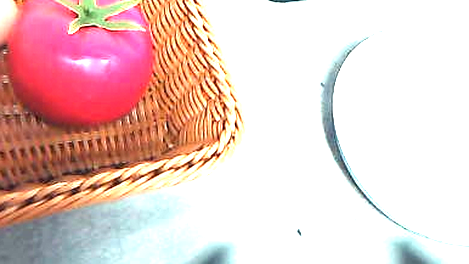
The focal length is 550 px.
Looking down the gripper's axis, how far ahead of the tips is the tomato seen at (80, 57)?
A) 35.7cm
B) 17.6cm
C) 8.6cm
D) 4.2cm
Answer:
B)
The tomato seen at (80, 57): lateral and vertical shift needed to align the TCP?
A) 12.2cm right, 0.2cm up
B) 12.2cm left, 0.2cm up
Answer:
B)
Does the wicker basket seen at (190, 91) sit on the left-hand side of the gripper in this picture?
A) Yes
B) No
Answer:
A)
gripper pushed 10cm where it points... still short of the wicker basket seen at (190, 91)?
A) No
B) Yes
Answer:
B)
